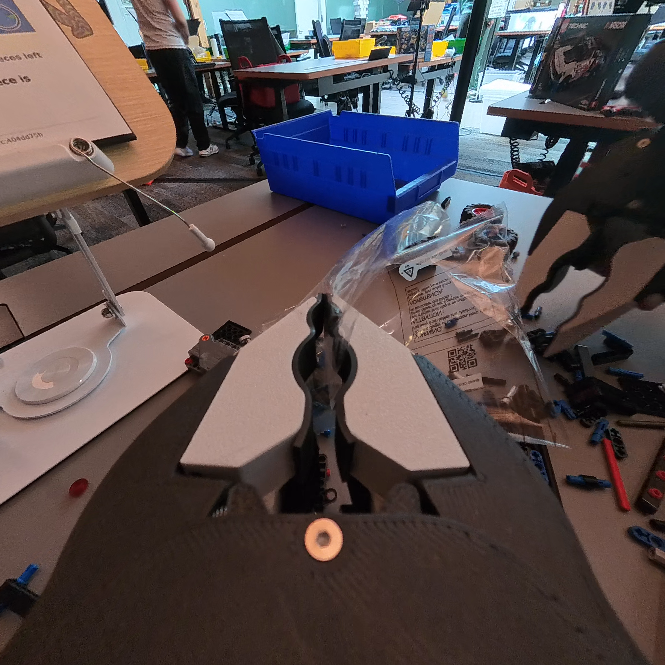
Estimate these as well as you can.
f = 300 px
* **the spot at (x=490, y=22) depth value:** 4069 mm
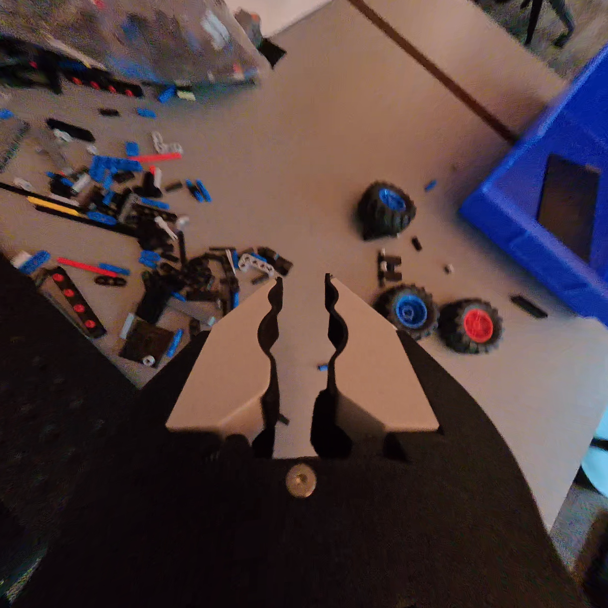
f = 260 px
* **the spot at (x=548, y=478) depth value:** 242 mm
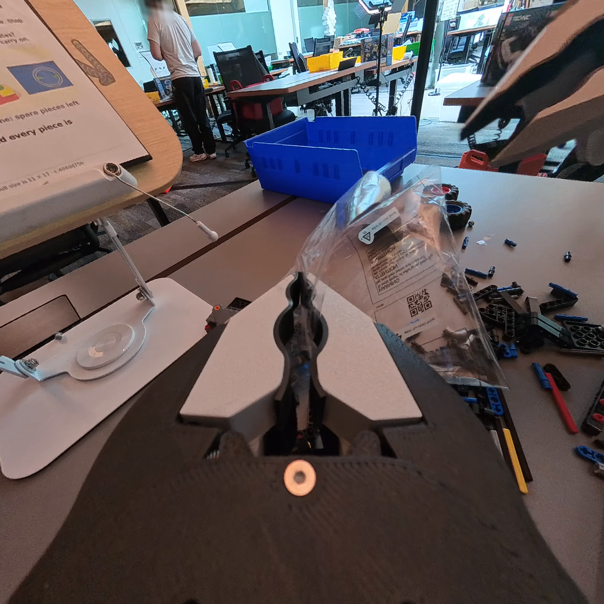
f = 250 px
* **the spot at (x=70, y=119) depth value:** 199 mm
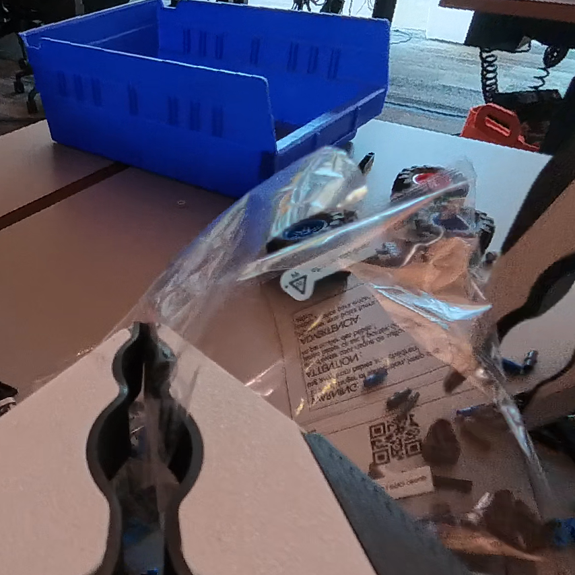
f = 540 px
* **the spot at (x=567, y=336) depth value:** 388 mm
